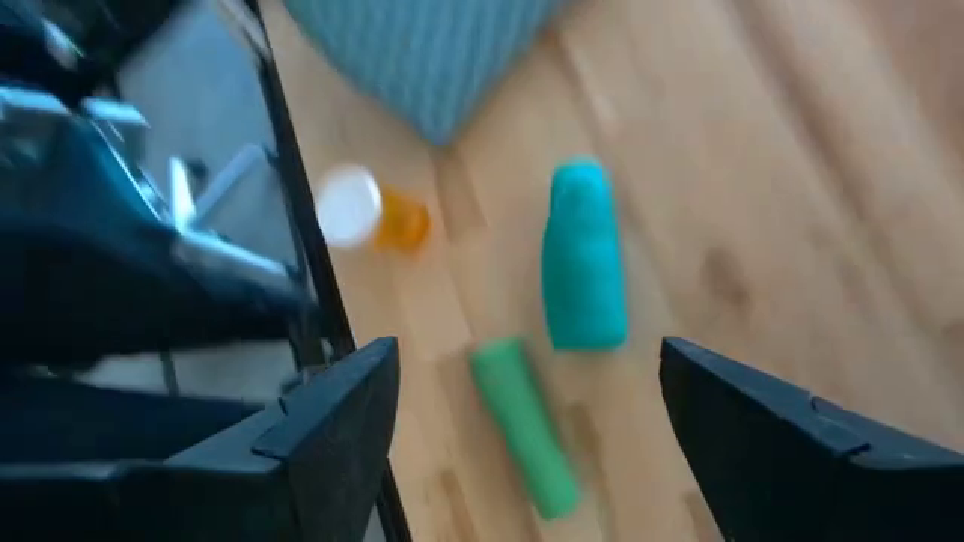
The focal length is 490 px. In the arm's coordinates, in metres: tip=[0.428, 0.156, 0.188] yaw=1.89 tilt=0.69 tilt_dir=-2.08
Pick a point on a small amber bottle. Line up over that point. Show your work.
Small amber bottle: at (369, 214)
Going straight down, the gripper lands at: (674, 342)
Offset right in the picture ≈ -0.158 m
Offset up in the picture ≈ 0.076 m
Picture right, in the arm's axes = (cos(yaw), sin(yaw)) = (cos(1.89), sin(1.89)) = (-0.314, 0.949)
Picture up, in the arm's axes = (-sin(yaw), cos(yaw)) = (-0.949, -0.314)
Move = offset right × picture right + offset up × picture up = -0.158 × (-0.314, 0.949) + 0.076 × (-0.949, -0.314) = (-0.023, -0.174) m
New position = tip + move = (0.428, 0.156) + (-0.023, -0.174) = (0.405, -0.018) m
Distance to move = √((-0.023)² + (-0.174)²) = 0.176 m
Already lined up (within 0.02 m)? 0.176 ≥ 0.02, so no
